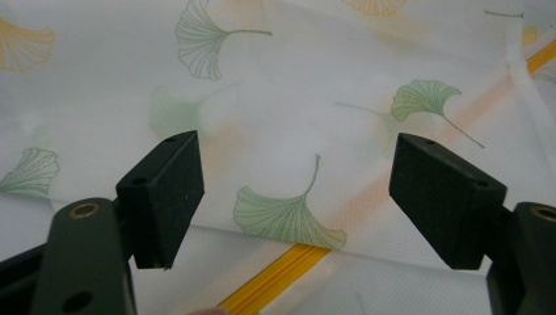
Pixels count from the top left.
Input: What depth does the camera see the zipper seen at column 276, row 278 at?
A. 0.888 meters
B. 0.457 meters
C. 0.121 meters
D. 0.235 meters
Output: C. 0.121 meters
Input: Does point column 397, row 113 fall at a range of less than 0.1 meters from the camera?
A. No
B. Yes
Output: A. No
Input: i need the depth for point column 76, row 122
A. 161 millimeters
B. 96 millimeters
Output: A. 161 millimeters
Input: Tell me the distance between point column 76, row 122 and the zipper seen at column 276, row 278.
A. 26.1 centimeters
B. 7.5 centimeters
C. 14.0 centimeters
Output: C. 14.0 centimeters
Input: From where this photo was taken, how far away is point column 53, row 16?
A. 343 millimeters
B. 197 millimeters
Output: B. 197 millimeters
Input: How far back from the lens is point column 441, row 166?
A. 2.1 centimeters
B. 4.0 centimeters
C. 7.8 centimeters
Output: C. 7.8 centimeters
